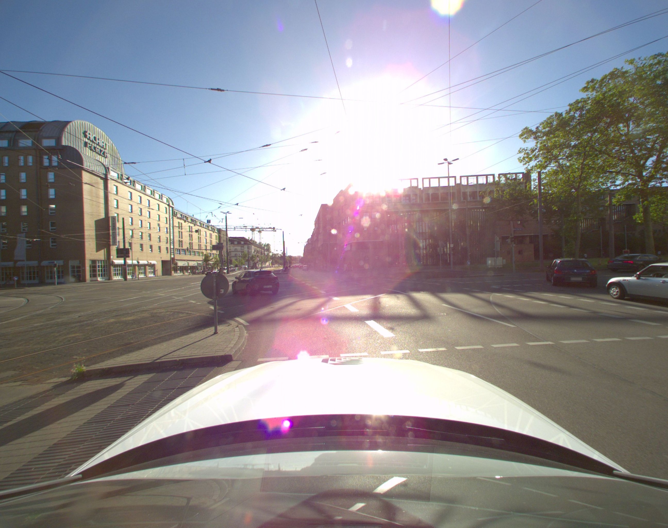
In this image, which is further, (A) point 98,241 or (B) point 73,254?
(A) point 98,241

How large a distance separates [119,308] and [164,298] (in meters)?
3.29

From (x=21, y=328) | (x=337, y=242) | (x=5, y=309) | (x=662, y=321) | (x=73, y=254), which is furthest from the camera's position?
(x=337, y=242)

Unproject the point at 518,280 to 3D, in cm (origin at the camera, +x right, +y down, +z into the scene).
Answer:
(1179, 116, 1637)

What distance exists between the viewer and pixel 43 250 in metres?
42.4

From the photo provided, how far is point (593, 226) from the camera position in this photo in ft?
256

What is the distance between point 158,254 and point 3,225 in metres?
25.3

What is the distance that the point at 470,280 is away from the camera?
16997 millimetres

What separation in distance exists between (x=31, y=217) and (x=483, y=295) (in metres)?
66.8

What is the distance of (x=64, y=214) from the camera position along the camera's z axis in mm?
42593

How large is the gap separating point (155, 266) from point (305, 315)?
72700 millimetres

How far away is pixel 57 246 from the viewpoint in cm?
4249

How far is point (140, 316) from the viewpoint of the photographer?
8991 millimetres

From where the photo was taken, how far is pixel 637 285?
8616 mm

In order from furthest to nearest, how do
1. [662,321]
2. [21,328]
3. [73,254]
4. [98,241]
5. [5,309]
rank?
[98,241], [73,254], [5,309], [21,328], [662,321]

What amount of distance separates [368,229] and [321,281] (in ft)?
119

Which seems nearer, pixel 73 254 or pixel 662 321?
pixel 662 321

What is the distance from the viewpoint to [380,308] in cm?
838

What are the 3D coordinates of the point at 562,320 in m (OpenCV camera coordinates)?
(5.54, 1.41, 6.18)

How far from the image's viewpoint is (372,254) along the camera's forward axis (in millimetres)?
57102

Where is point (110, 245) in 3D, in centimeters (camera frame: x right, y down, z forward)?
(-4424, -328, 4845)

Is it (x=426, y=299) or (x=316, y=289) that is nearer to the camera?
(x=426, y=299)

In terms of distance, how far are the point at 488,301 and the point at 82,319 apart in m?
14.6
